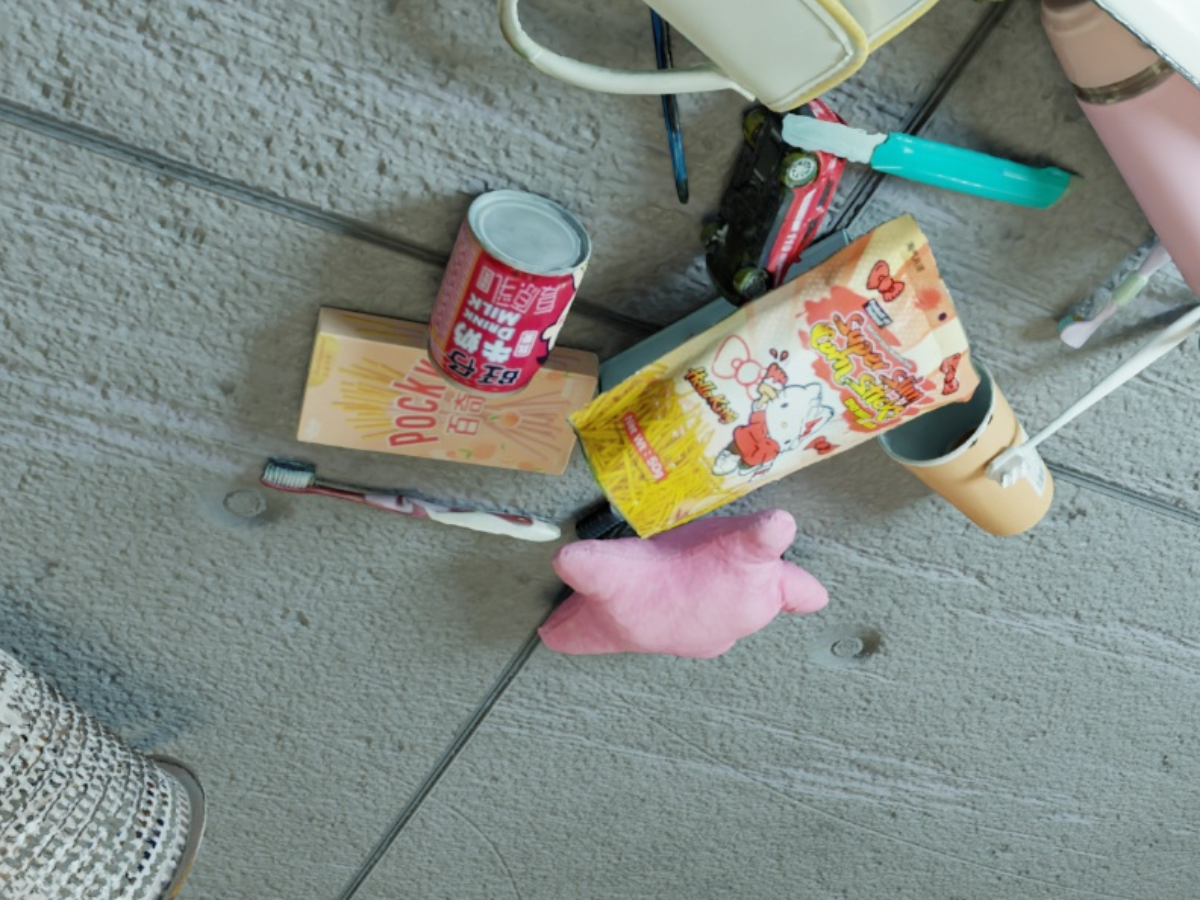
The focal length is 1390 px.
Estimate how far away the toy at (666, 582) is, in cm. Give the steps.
Opposite edges: (539, 635), (821, 584)
Real span ≈ 18.9 cm
Span in pixels = √((821 − 539)² + (635 − 584)²) = 287 px
Distance = focal length × real span / span in pixels = 1390 × 18.9 / 287 = 91.5 cm
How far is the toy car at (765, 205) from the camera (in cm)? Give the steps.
Opposite edges: (784, 116), (717, 288)
Real span ≈ 9.6 cm
Span in pixels = √((784 − 717)² + (288 − 116)²) = 185 px
Distance = focal length × real span / span in pixels = 1390 × 9.6 / 185 = 72.1 cm
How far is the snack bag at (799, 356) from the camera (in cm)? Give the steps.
Opposite edges: (585, 461), (951, 299)
Real span ≈ 21.4 cm
Span in pixels = √((951 − 585)² + (461 − 299)²) = 400 px
Distance = focal length × real span / span in pixels = 1390 × 21.4 / 400 = 74.4 cm
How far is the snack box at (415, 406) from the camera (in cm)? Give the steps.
Opposite edges: (310, 353), (590, 399)
Real span ≈ 16.3 cm
Span in pixels = √((590 − 310)² + (399 − 353)²) = 284 px
Distance = focal length × real span / span in pixels = 1390 × 16.3 / 284 = 79.8 cm
